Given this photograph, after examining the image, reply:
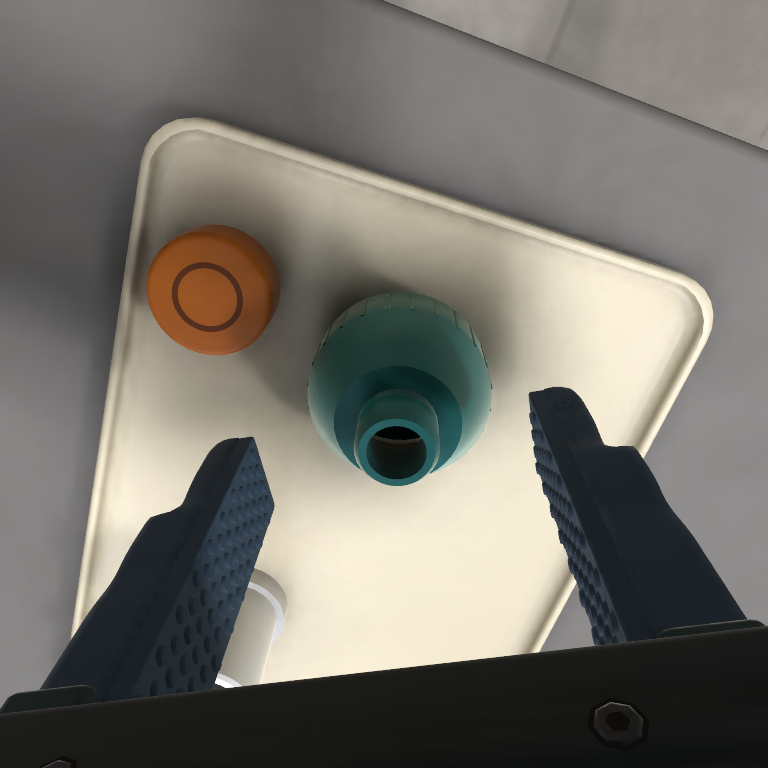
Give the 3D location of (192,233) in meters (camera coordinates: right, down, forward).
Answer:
(-0.049, -0.039, 0.168)

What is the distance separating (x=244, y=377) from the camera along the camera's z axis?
7.74 inches

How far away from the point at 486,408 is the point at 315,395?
0.150 feet

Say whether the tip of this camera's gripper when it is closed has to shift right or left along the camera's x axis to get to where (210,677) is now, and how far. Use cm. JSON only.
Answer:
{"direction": "left", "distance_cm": 3.1}

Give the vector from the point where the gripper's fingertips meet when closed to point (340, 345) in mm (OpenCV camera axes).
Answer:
(-14, -25, 16)

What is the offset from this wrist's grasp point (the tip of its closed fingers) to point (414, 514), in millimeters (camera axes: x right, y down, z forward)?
(7, 27, 61)

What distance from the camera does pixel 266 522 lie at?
0.488 feet

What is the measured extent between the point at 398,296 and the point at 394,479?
5.4cm

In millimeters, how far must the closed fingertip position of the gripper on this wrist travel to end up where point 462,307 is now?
54

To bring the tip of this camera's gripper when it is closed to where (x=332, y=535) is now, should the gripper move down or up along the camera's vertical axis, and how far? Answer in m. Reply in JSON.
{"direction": "down", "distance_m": 0.035}

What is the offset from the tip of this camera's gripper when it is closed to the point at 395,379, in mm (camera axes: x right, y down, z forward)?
(0, -17, 6)

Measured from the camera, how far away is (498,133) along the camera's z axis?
17.0 cm

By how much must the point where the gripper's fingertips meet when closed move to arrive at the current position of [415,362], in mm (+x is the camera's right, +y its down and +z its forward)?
(5, -21, 6)

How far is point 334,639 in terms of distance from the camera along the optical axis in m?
0.24

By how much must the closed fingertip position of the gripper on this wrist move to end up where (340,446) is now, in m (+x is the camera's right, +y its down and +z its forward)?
(-0.014, 0.000, 0.014)

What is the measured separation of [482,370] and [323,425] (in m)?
0.04

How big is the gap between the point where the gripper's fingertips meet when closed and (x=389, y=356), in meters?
0.02

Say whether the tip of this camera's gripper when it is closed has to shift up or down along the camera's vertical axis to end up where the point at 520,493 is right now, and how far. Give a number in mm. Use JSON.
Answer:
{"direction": "down", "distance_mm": 19}

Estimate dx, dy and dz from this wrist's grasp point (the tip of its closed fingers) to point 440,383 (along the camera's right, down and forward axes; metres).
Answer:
(0.011, -0.016, 0.006)

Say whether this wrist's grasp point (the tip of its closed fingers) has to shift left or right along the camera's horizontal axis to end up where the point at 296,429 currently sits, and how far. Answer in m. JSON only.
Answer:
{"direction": "left", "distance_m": 0.030}
